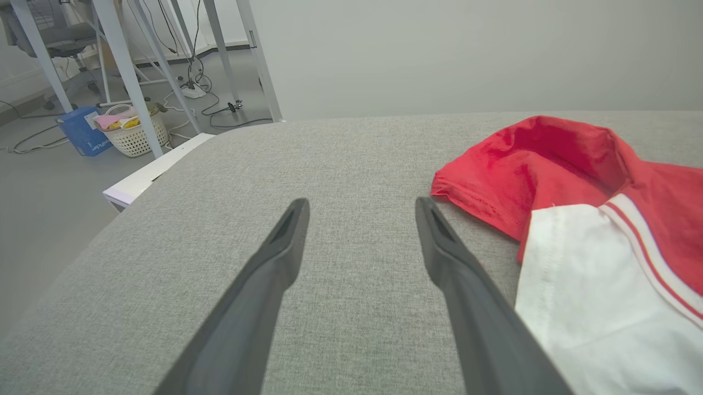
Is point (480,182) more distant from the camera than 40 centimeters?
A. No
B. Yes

A.

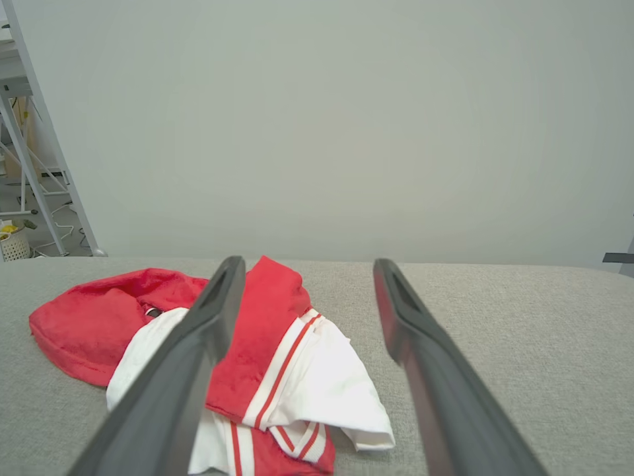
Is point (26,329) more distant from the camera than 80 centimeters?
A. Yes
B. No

B.

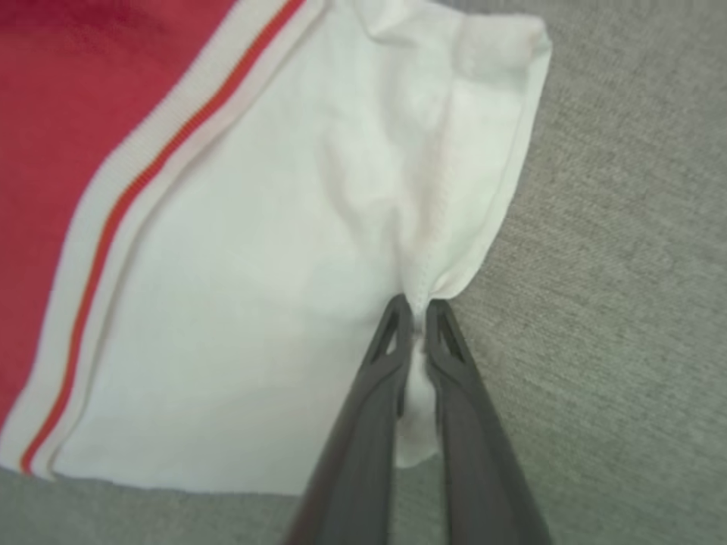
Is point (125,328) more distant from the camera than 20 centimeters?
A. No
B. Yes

A.

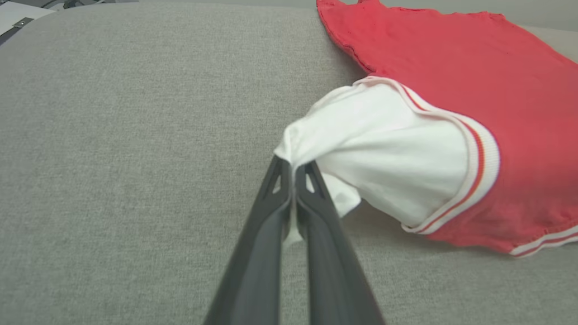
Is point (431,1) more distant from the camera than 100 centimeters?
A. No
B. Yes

A.

